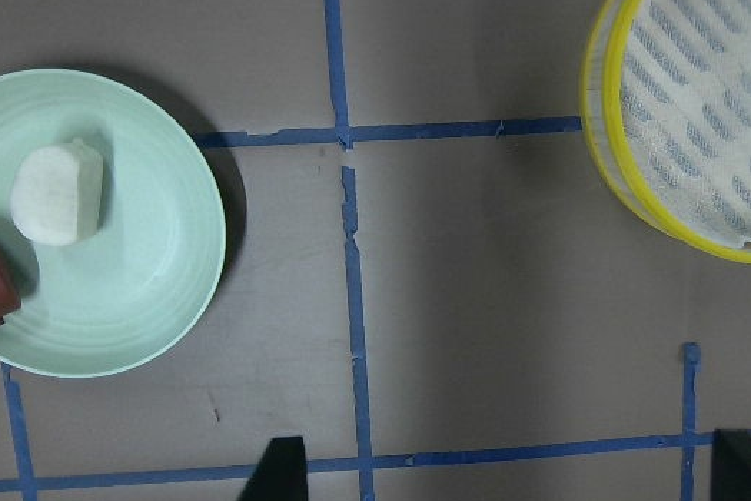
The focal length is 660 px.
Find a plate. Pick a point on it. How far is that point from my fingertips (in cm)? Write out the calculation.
Where the fingertips would meet: pixel (504, 452), depth ≈ 16.0 cm
Plate: pixel (113, 298), depth ≈ 45.3 cm
Forward = object depth − fingertip depth = 45.3 − 16.0 = 29.3 cm
Right of the fingertips ≈ -24.4 cm
Down from the fingertips ≈ 0.0 cm
Distance = √(forward² + right² + down²) = √(29.3² + (-24.4)² + 0.0²) = 38.1 cm
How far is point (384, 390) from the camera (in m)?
0.481
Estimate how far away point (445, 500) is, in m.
0.498
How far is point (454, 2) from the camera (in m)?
0.436
